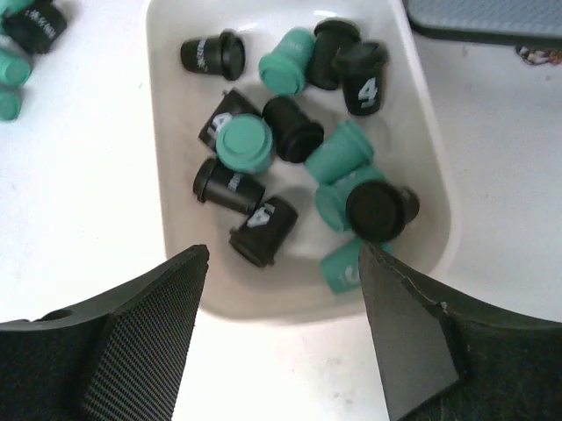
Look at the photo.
1. Would you say the spot at (37,331) or the spot at (313,46) is farther from the camera?
The spot at (313,46).
2. Would you say the spot at (457,277) or the spot at (387,374) is farther from the camera?
The spot at (457,277).
3. Would you say the spot at (339,260) or the spot at (63,286) is farther from the camera?
The spot at (63,286).
